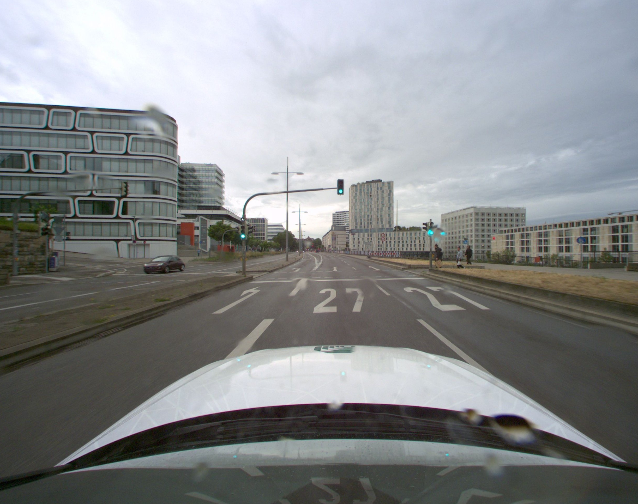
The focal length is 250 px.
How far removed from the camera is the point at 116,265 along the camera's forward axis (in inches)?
1187

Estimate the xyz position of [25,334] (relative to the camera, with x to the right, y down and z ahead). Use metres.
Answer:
(-4.98, 1.39, 4.59)

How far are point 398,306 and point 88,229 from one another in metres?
54.5

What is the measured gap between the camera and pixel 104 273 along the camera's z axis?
816 inches

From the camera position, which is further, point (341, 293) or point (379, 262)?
point (379, 262)

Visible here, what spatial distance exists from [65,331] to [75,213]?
52278mm

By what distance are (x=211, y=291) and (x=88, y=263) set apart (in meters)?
29.3

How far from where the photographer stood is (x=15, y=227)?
59.1 feet

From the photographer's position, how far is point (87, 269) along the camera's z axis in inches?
928

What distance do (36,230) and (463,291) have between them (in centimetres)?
2710

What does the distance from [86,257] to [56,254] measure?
1875cm

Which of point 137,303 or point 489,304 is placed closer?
point 489,304

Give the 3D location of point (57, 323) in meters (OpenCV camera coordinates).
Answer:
(-5.06, 1.38, 5.21)

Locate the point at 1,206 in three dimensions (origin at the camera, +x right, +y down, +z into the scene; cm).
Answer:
(-5052, -711, 4300)

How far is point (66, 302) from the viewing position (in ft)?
29.9

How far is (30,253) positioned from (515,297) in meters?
27.8

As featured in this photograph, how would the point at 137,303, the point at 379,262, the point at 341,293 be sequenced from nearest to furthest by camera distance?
the point at 137,303, the point at 341,293, the point at 379,262

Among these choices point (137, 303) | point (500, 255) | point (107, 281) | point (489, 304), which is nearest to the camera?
point (489, 304)

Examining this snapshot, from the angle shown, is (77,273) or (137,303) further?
(77,273)

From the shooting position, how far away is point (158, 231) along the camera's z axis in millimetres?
44289

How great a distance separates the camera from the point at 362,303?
7.26 meters

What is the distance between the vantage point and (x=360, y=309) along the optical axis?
6.48 metres

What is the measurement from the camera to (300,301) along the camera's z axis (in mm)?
7701
